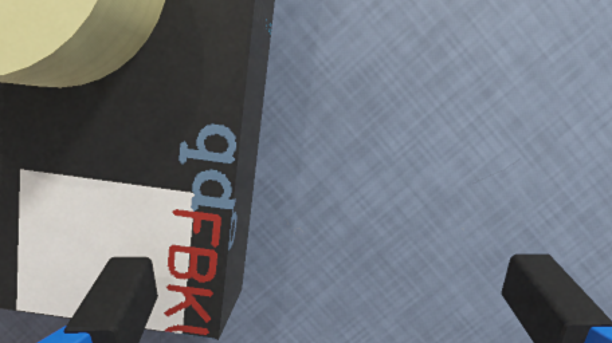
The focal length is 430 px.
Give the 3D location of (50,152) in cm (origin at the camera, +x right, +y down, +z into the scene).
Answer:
(-6.3, -0.5, 10.6)

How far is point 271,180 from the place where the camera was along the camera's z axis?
0.462 feet

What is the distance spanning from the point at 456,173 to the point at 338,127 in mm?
40

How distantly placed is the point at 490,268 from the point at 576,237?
29 millimetres

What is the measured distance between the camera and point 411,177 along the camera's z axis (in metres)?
0.139

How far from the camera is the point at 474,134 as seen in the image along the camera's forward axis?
0.137 m

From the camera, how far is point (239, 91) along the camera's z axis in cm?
10.3

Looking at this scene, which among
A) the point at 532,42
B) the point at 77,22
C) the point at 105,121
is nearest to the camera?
the point at 77,22

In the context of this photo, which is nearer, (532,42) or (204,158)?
(204,158)

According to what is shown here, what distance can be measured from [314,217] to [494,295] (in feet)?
0.213

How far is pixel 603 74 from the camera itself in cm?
13.3

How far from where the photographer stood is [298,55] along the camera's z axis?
0.446 feet

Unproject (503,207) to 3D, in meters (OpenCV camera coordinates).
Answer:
(0.063, 0.011, 0.139)

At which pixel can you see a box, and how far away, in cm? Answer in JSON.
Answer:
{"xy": [87, 162], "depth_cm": 10.6}

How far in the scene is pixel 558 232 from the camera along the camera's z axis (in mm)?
140

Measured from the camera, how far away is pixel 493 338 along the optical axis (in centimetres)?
14.5

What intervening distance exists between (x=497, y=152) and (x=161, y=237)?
0.103 metres
